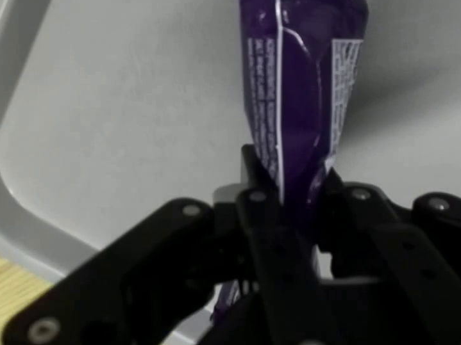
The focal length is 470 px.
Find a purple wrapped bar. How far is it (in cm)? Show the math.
Position in the image: (304, 66)
Endpoints: (244, 96), (353, 84)
Size in pixels = sqrt((353 - 244)^2 + (96 - 84)^2) = 110 px
Physical size: about 3.1 cm
Distance = focal length * physical size / size in pixels = 470 * 3.1 / 110 = 13.2 cm
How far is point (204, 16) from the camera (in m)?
0.190
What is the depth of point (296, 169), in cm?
13.1
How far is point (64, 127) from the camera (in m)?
0.219
